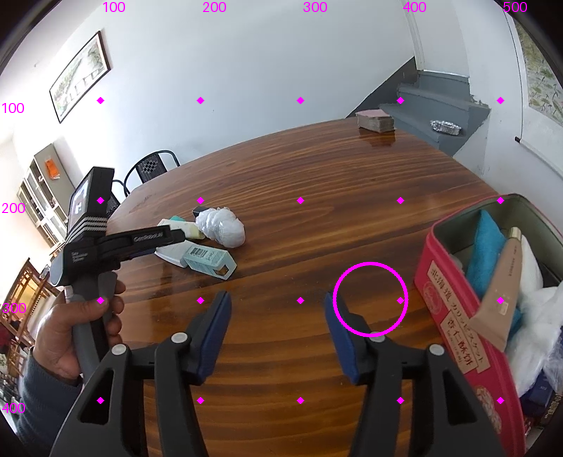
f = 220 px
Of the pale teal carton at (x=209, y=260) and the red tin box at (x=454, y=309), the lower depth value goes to the red tin box.
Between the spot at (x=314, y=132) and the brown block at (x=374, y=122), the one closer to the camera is the brown block at (x=374, y=122).
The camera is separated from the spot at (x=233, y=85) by 142.9 cm.
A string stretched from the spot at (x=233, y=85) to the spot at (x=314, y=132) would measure 138.1 cm.
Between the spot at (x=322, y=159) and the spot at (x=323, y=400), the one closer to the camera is the spot at (x=323, y=400).
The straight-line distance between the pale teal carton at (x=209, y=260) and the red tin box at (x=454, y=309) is 23.6 cm.
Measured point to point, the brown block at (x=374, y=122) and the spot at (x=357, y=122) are 14.4 cm apart.
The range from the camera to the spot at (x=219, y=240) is 27.1 cm.
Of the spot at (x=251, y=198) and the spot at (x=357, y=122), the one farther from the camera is the spot at (x=357, y=122).
